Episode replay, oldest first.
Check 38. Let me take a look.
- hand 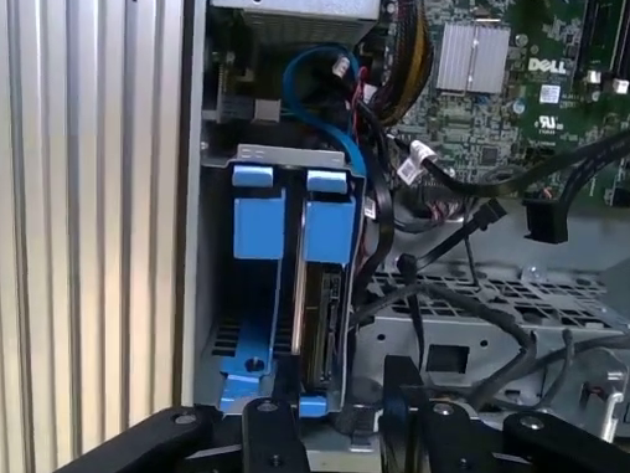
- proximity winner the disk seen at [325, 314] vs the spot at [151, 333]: disk seen at [325, 314]
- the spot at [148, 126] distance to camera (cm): 34
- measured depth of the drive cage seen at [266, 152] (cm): 20
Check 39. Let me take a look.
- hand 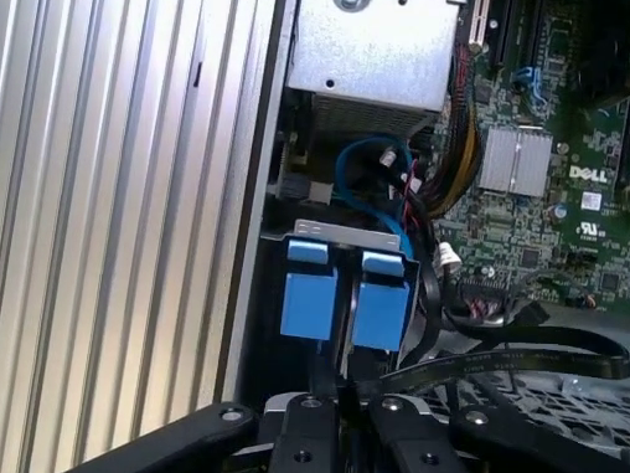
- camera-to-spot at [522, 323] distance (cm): 32
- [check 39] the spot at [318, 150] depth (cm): 27
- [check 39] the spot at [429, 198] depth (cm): 28
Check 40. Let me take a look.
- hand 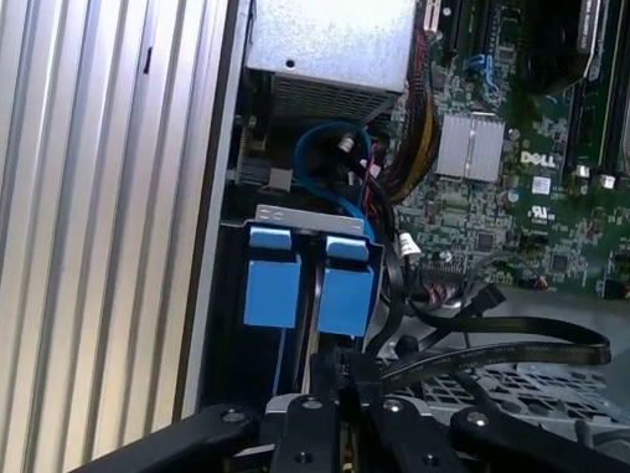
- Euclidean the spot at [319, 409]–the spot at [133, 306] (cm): 26
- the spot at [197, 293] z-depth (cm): 18
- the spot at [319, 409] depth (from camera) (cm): 12
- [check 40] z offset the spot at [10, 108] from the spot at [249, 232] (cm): 13
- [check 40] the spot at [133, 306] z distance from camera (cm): 34
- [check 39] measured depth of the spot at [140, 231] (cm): 35
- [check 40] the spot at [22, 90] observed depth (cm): 32
